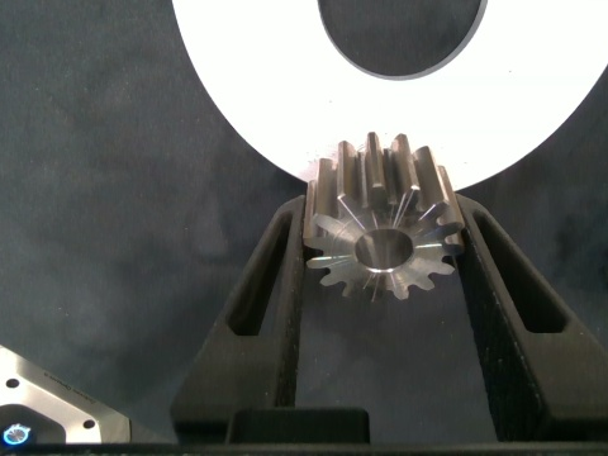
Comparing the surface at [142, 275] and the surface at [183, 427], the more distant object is the surface at [142, 275].
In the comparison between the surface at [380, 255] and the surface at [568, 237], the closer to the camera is the surface at [380, 255].
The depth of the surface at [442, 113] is thirteen centimetres.
